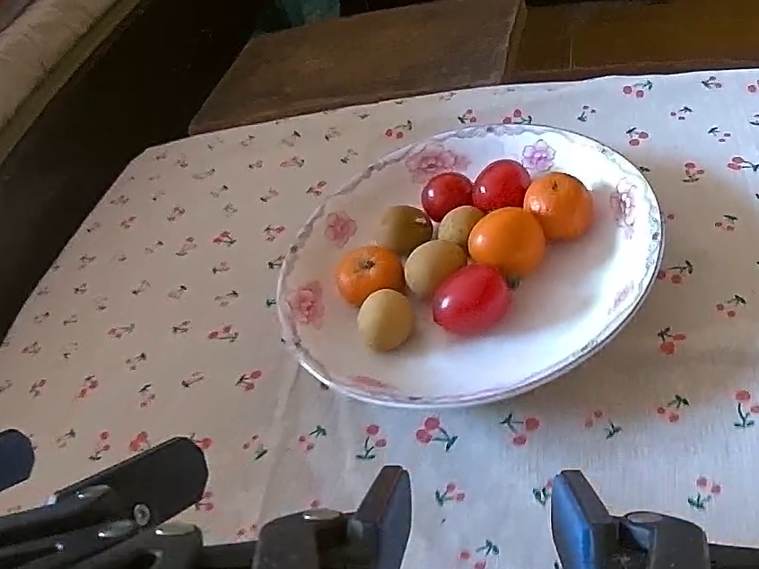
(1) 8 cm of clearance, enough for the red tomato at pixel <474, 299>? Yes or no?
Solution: Yes
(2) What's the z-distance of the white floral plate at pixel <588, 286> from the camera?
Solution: 30.9 cm
